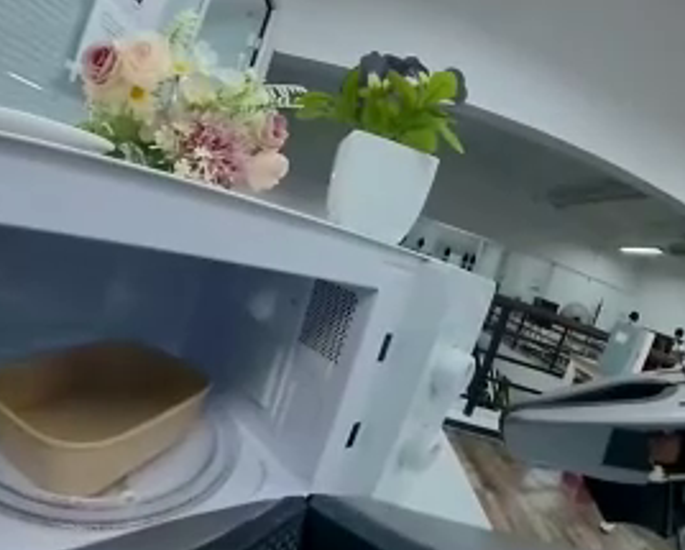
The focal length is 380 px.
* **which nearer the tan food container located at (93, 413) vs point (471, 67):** The tan food container located at (93, 413)
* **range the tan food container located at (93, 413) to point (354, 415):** 0.21m
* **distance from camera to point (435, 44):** 2.40m
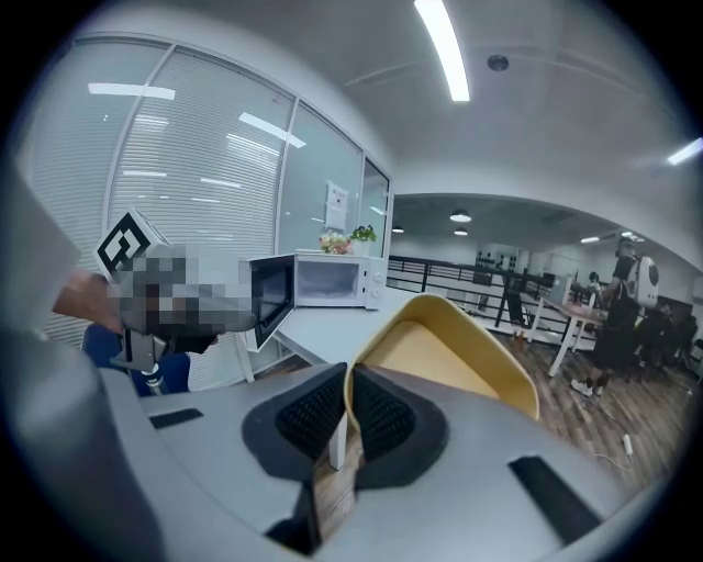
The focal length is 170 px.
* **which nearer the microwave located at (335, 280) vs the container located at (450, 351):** The container
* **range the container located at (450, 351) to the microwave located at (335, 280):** 0.69m
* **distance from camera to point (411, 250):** 4.32m
